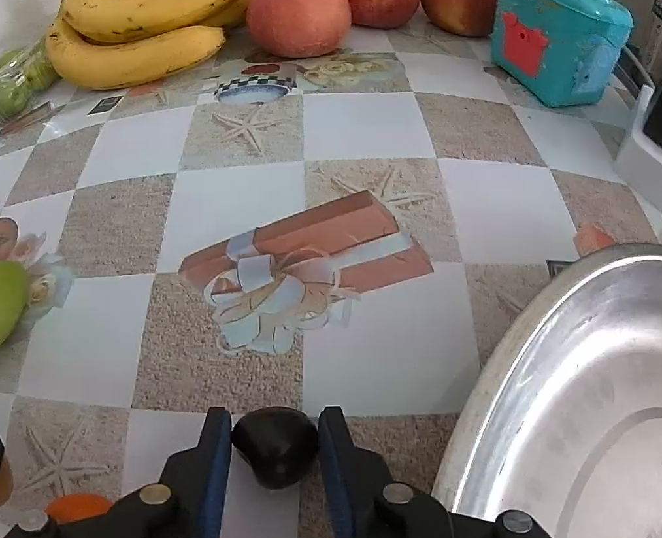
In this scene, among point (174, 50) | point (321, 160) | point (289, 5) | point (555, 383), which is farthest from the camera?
point (174, 50)

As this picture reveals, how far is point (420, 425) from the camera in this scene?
0.13 m

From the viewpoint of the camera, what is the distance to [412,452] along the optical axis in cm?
12.4

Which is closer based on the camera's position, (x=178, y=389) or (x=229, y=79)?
(x=178, y=389)

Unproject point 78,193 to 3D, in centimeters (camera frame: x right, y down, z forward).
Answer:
(-14.2, -4.8, 19.5)

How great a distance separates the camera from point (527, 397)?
12.0cm

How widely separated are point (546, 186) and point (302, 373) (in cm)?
15.5

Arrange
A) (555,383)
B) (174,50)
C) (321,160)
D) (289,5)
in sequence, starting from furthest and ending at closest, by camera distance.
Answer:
(174,50) > (289,5) > (321,160) > (555,383)

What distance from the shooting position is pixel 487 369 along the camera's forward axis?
10.6 cm

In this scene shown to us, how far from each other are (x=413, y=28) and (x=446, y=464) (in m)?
0.32

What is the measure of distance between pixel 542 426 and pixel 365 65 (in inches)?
9.17

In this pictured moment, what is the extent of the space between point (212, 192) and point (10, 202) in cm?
15.1

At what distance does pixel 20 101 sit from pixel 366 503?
39.8 centimetres

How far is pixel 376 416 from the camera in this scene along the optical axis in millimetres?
130

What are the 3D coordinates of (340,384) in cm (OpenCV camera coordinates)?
(0.4, 4.0, 13.7)

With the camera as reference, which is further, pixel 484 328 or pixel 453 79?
pixel 453 79

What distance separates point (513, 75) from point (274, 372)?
0.26 m

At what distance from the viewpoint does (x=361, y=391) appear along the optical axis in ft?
0.44

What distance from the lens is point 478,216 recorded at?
0.572ft

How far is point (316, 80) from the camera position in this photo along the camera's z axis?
0.24 meters

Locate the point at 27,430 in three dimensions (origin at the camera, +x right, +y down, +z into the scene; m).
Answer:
(-0.128, 0.067, 0.124)

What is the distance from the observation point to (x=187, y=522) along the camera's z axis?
65mm

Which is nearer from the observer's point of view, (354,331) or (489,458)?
(489,458)
